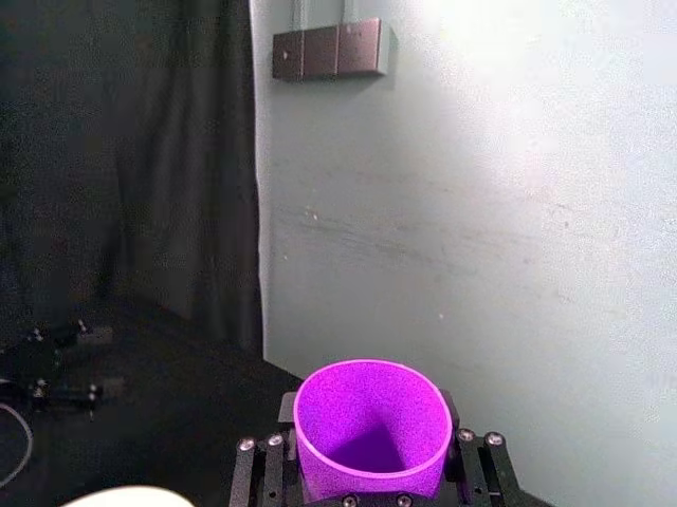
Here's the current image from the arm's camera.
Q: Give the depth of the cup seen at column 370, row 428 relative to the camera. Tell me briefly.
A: Looks like 16.2 cm.
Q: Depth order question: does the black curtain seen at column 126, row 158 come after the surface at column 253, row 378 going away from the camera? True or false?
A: True.
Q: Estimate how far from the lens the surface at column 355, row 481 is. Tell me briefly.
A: Looks like 11.5 cm.
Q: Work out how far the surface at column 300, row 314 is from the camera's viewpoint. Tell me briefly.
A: About 101.0 cm.
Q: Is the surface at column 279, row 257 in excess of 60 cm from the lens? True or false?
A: True.
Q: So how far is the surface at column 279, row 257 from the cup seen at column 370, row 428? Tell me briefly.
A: Somewhere around 87.3 cm.
